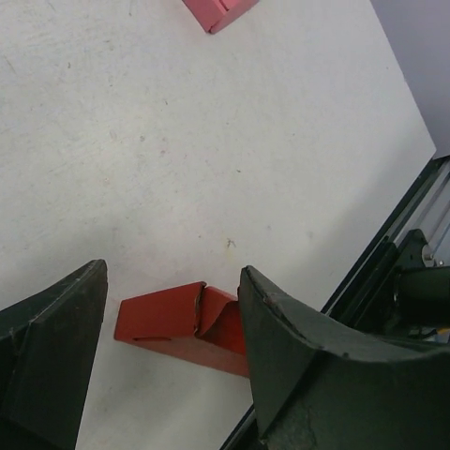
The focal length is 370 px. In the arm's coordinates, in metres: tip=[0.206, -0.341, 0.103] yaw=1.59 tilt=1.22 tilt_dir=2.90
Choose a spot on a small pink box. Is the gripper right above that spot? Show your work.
Small pink box: at (216, 14)
Where the gripper would land: (93, 287)
Gap right in the picture ≈ 0.073 m
Gap up in the picture ≈ 0.216 m
Picture right, in the arm's axes = (cos(yaw), sin(yaw)) = (cos(1.59), sin(1.59)) = (-0.019, 1.000)
Picture up, in the arm's axes = (-sin(yaw), cos(yaw)) = (-1.000, -0.019)
Move = gap right × picture right + gap up × picture up = 0.073 × (-0.019, 1.000) + 0.216 × (-1.000, -0.019) = (-0.217, 0.069) m
Target = tip + move = (0.206, -0.341) + (-0.217, 0.069) = (-0.011, -0.272) m
Length of the move = √((-0.217)² + 0.069²) = 0.228 m
Lined up (within 0.02 m)? 0.228 ≥ 0.02, so no
